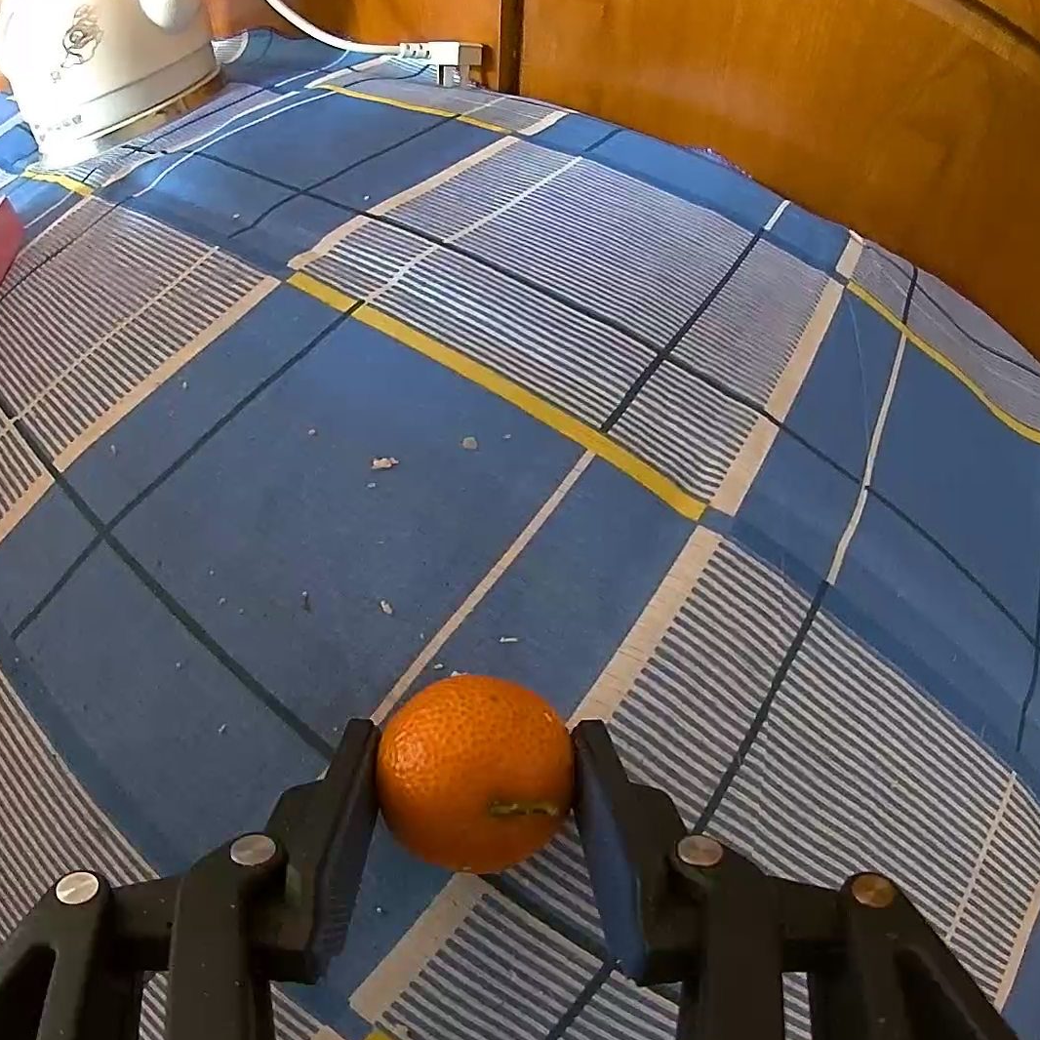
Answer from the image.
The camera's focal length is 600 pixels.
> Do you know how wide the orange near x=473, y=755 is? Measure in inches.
Approx. 1.4 in.
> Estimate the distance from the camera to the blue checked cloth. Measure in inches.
Approx. 6.3 in.
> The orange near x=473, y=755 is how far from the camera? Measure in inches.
Approx. 3.9 in.
